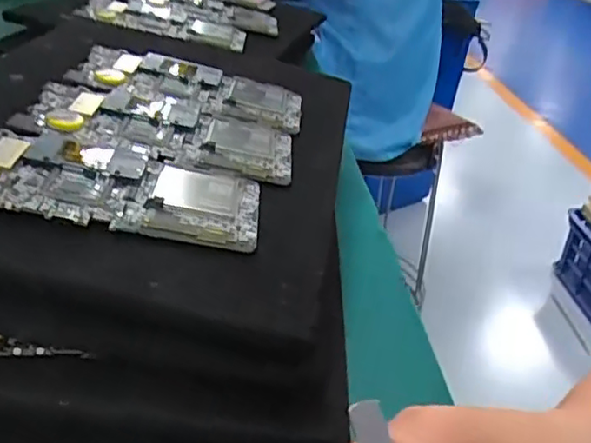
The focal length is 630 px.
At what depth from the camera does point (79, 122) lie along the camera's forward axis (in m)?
0.348

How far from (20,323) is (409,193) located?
155.5 centimetres

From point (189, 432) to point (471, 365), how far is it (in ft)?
7.165

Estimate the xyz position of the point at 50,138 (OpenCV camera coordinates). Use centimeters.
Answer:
(-12.3, -4.2, 31.6)

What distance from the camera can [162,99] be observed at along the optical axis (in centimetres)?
40.1

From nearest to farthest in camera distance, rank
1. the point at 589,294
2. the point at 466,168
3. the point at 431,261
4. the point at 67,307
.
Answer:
1. the point at 67,307
2. the point at 589,294
3. the point at 466,168
4. the point at 431,261

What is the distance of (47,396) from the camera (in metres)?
0.250

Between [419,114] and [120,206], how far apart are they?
939 mm

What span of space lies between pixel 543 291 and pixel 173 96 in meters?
2.051

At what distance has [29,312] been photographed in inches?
9.97

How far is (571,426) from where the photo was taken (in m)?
0.209

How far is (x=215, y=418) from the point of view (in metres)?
0.250

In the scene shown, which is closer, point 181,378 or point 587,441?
point 587,441

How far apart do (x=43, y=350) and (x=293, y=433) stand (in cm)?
10.7

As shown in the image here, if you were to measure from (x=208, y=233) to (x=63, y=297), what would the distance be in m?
0.068

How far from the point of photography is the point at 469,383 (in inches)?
90.50

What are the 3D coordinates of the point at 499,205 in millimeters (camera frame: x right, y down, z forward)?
(654, -52, 2006)

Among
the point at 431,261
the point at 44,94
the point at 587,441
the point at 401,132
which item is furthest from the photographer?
the point at 431,261

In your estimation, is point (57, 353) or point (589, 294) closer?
point (57, 353)

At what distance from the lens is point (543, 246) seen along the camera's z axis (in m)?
2.106

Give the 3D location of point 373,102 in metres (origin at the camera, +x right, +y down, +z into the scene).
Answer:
(0.135, -0.206, 1.085)

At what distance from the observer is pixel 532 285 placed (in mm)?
2196

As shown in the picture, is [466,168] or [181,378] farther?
[466,168]
